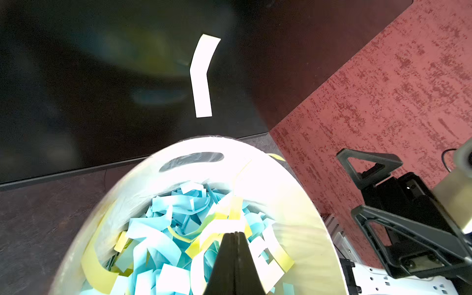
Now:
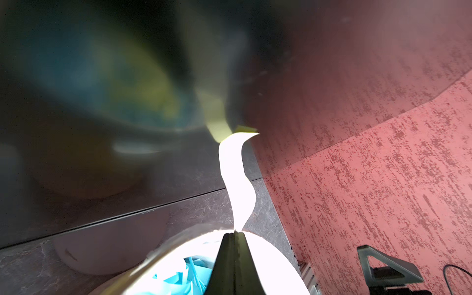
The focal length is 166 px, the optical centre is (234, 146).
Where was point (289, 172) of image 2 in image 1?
[300, 131]
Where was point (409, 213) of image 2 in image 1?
[426, 140]
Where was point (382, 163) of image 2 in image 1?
[391, 97]
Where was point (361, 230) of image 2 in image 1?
hidden
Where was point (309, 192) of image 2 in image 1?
[322, 146]
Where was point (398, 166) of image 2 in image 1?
[408, 96]
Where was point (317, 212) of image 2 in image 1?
[332, 163]
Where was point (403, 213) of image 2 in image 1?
[419, 142]
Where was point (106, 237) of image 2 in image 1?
hidden
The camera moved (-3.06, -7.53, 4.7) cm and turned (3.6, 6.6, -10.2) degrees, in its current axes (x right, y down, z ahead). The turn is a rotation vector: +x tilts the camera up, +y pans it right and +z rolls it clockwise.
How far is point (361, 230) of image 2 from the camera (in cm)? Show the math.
In image 1: hidden, so can't triangulate
Estimated depth ≈ 57.2 cm
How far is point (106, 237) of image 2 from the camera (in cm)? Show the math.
In image 1: hidden, so can't triangulate
Estimated depth ≈ 31.3 cm
